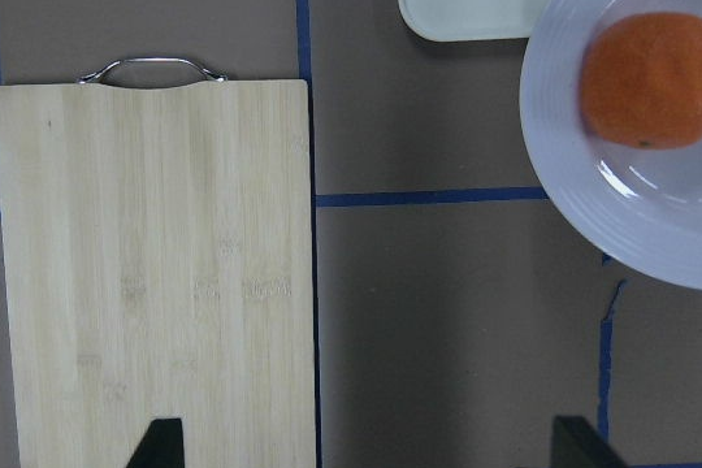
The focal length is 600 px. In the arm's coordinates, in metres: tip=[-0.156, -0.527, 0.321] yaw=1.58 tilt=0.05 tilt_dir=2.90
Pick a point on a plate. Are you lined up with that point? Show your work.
Plate: pixel (651, 207)
Going straight down, the gripper lands at: (329, 261)
Gap right in the image ~ 0.223 m
Gap up in the image ~ 0.042 m
Image right, in the arm's axes = (cos(yaw), sin(yaw)) = (cos(1.58), sin(1.58)) = (-0.009, 1.000)
Image up, in the arm's axes = (-sin(yaw), cos(yaw)) = (-1.000, -0.009)
Move = gap right * image right + gap up * image up = 0.223 * (-0.009, 1.000) + 0.042 * (-1.000, -0.009) = (-0.044, 0.223) m
Goal = tip + move = (-0.156, -0.527) + (-0.044, 0.223) = (-0.200, -0.304) m
Length of the move = sqrt((-0.044)**2 + 0.223**2) = 0.227 m
Lined up (within 0.02 m)? 0.227 >= 0.02, so no
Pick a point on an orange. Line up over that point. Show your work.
Orange: pixel (654, 74)
Going straight down, the gripper lands at: (329, 261)
Gap right in the image ~ 0.195 m
Gap up in the image ~ 0.125 m
Image right, in the arm's axes = (cos(yaw), sin(yaw)) = (cos(1.58), sin(1.58)) = (-0.009, 1.000)
Image up, in the arm's axes = (-sin(yaw), cos(yaw)) = (-1.000, -0.009)
Move = gap right * image right + gap up * image up = 0.195 * (-0.009, 1.000) + 0.125 * (-1.000, -0.009) = (-0.127, 0.194) m
Goal = tip + move = (-0.156, -0.527) + (-0.127, 0.194) = (-0.283, -0.333) m
Length of the move = sqrt((-0.127)**2 + 0.194**2) = 0.232 m
Lined up already (within 0.02 m)? 0.232 >= 0.02, so no
